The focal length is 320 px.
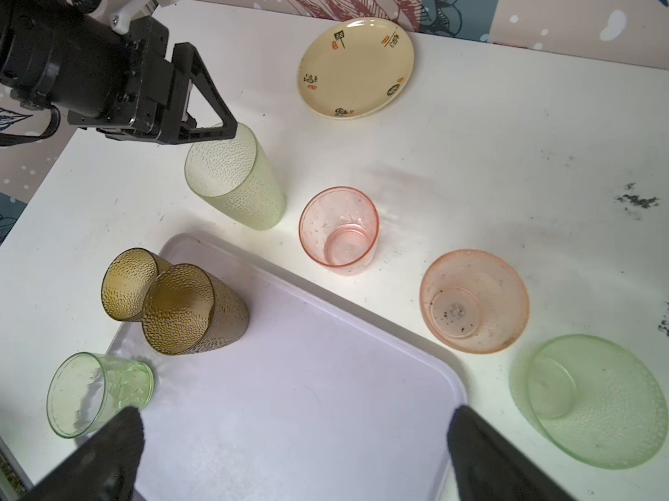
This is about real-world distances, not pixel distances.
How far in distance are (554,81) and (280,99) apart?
326 millimetres

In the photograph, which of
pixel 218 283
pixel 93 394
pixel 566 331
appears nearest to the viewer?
pixel 218 283

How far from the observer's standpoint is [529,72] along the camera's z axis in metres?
0.384

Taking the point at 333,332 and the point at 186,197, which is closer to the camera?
the point at 333,332

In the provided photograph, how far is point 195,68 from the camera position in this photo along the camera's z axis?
0.215 metres

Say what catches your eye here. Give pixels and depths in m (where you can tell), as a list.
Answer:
- low green glass [589,399]
- tray [286,451]: 0.314 m
- peach glass [474,301]

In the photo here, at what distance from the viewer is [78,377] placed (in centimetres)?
31.5

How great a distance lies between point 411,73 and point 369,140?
0.100 meters

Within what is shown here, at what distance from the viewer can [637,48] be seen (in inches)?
14.48

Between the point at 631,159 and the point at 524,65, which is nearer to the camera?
the point at 631,159

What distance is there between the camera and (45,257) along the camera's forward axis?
1.464 ft

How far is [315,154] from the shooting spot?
0.407 metres

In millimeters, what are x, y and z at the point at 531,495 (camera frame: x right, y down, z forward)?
(39, 46, 71)

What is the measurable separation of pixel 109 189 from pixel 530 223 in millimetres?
566

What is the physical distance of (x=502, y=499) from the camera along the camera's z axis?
7.9cm

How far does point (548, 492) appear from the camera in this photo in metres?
0.071

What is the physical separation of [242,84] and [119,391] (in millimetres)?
416

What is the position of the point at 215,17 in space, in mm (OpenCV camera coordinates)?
(-210, -383, 523)
